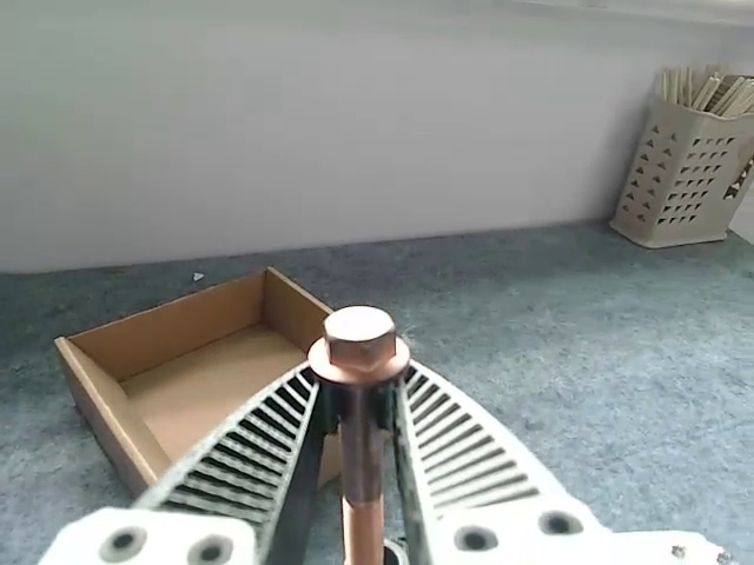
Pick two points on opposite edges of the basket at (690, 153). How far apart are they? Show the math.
True span ~ 15.8 cm
Opposite edges: (665, 247), (711, 114)
Span in pixels = sqrt((711 - 665)**2 + (247 - 114)**2) = 141 px
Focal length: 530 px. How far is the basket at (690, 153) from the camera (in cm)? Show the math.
Depth = focal length * true span / span in pixels = 530 * 15.8 / 141 = 59.4 cm
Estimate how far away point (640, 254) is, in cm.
61.3
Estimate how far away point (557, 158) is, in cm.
59.3
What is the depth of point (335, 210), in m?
0.528
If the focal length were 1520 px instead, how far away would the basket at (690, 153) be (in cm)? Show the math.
Depth = focal length * true span / span in pixels = 1520 * 15.8 / 141 = 170.3 cm
